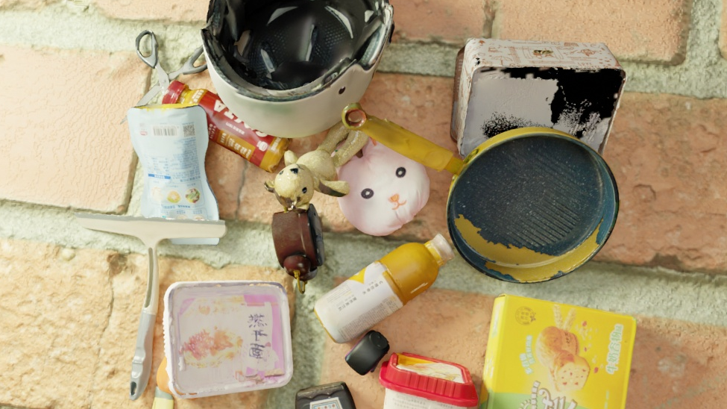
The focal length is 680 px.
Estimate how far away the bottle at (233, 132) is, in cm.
91.3
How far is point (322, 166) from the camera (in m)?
0.83
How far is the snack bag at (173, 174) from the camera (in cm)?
90.5
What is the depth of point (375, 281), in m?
0.84
